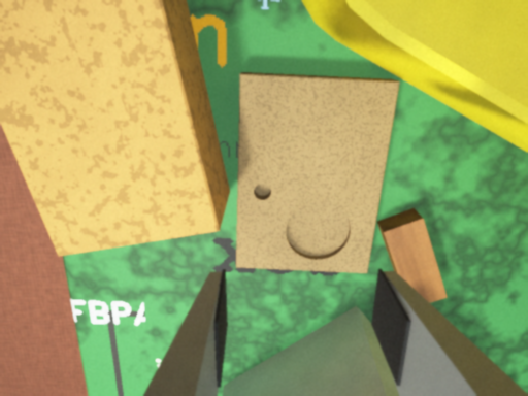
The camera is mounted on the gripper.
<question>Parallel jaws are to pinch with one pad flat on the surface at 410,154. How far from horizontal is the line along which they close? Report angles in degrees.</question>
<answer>90 degrees</answer>
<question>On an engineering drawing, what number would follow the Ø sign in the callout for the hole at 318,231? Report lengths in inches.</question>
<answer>1.2 inches</answer>
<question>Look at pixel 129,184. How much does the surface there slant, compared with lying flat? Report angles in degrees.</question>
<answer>0 degrees</answer>
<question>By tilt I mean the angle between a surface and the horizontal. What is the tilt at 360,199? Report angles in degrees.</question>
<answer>0 degrees</answer>
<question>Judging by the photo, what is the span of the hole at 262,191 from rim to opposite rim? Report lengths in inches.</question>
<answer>0.3 inches</answer>
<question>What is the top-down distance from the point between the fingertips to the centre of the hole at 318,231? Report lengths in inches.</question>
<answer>1.3 inches</answer>
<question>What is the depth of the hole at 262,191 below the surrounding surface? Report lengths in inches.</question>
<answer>0.2 inches</answer>
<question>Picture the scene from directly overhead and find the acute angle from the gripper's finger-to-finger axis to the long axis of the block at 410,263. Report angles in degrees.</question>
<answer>67 degrees</answer>
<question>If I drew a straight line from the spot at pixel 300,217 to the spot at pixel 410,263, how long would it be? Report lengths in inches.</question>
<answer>2.3 inches</answer>
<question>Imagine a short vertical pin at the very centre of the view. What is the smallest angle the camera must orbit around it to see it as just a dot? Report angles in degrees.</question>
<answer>22 degrees</answer>
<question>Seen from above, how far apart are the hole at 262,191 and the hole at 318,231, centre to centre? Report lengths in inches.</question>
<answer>1.3 inches</answer>
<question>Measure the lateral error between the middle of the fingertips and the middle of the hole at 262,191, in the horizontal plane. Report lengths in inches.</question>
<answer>0.5 inches</answer>
